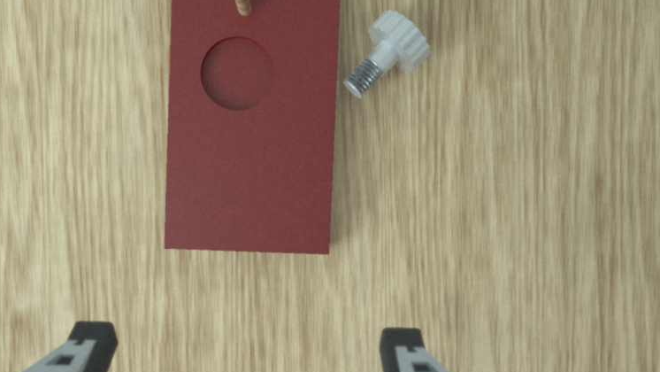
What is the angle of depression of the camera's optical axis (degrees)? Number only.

84

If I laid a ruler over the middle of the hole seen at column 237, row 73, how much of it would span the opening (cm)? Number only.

5

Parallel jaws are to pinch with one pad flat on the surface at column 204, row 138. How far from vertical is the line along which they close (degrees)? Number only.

0

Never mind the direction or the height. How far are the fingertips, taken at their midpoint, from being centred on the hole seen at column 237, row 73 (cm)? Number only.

10

